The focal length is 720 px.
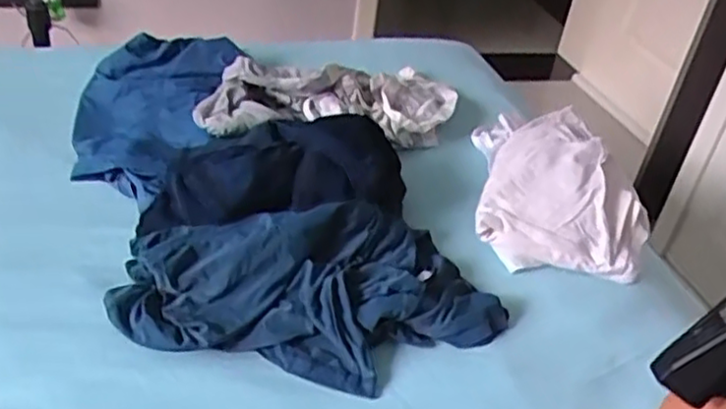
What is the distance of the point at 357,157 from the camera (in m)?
0.731

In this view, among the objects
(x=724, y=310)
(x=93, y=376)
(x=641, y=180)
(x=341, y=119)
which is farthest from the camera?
(x=641, y=180)

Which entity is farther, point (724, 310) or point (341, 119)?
point (341, 119)

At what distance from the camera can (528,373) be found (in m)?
0.630

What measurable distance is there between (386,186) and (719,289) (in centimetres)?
86.1

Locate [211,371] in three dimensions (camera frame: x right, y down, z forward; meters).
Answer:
(-0.124, 0.137, 0.589)

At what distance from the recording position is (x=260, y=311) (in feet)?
2.027

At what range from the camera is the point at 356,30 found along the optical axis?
7.285 ft

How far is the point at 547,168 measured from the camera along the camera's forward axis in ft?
2.546

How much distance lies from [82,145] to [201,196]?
0.195m

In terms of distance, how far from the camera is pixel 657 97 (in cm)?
218.5

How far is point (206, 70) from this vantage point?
906 mm

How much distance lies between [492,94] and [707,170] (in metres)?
0.449

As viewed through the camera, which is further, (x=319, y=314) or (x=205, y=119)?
(x=205, y=119)

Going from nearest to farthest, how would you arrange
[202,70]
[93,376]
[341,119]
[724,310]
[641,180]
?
[724,310], [93,376], [341,119], [202,70], [641,180]

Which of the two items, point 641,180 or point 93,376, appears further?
point 641,180

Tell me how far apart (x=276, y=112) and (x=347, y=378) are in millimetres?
378

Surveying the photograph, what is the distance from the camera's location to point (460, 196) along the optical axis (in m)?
0.842

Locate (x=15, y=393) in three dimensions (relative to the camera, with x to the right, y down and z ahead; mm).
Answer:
(-266, 145, 548)

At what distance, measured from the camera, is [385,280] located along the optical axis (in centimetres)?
63.2

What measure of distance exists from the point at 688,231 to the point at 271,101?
883mm

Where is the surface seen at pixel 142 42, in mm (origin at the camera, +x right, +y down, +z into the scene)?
(-280, -205, 911)

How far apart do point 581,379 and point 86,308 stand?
17.04 inches
